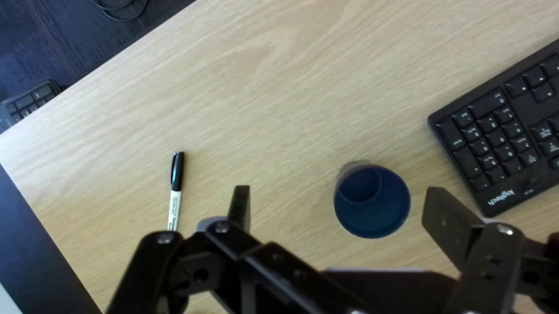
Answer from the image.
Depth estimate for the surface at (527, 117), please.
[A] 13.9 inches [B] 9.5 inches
[A] 13.9 inches

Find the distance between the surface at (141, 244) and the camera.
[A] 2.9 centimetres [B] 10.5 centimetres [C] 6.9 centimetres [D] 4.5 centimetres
[B] 10.5 centimetres

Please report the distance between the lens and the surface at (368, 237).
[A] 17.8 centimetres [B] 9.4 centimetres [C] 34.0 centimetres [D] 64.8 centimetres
[C] 34.0 centimetres

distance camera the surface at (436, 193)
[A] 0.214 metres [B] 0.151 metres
[B] 0.151 metres

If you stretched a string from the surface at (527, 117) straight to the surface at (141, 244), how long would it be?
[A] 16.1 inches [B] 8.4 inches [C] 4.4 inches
[A] 16.1 inches

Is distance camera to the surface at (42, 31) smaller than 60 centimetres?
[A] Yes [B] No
[B] No

